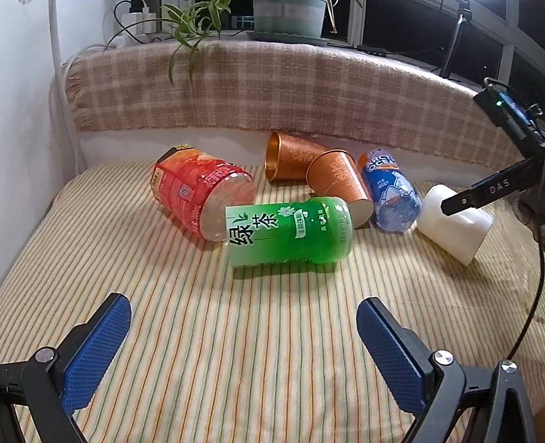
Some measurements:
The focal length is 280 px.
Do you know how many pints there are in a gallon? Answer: There are eight pints in a gallon.
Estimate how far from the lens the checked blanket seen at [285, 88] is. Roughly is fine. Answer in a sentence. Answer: The camera is separated from the checked blanket seen at [285, 88] by 14 in.
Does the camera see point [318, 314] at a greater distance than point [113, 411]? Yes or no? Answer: yes
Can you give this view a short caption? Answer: Colorful containers on a striped cloth
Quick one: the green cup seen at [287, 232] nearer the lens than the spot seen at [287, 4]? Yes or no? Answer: yes
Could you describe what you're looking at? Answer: Several red, green, brown, blue and white containers lie on their sides on a striped cloth, with my open gripper in front and a checked cloth and windows behind.
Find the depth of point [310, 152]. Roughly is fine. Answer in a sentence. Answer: Along the camera's viewing axis, point [310, 152] is 15 in out.
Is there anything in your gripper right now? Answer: No, it's empty
